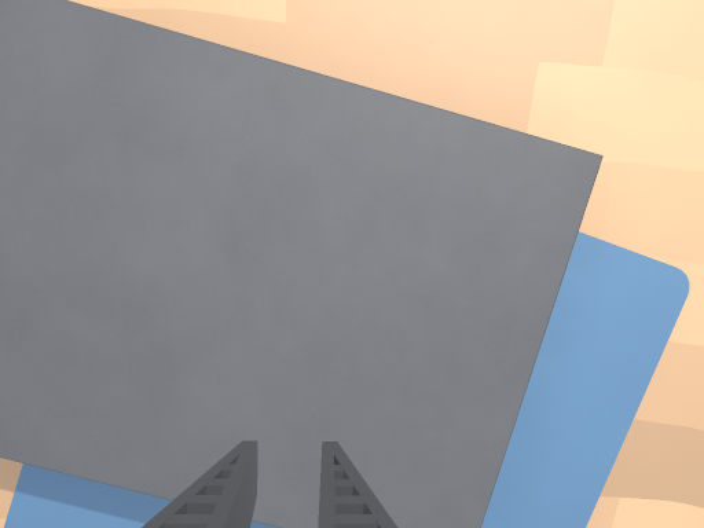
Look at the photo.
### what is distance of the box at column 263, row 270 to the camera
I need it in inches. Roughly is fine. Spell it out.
eight inches

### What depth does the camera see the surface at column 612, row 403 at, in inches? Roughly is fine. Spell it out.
ten inches

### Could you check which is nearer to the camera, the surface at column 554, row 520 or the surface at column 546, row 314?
the surface at column 546, row 314

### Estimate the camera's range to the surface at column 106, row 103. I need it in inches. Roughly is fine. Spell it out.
eight inches

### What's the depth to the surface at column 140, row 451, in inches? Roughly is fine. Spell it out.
eight inches

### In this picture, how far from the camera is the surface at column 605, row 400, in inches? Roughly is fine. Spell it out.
ten inches

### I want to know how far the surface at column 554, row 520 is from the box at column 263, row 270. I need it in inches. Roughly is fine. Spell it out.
seven inches

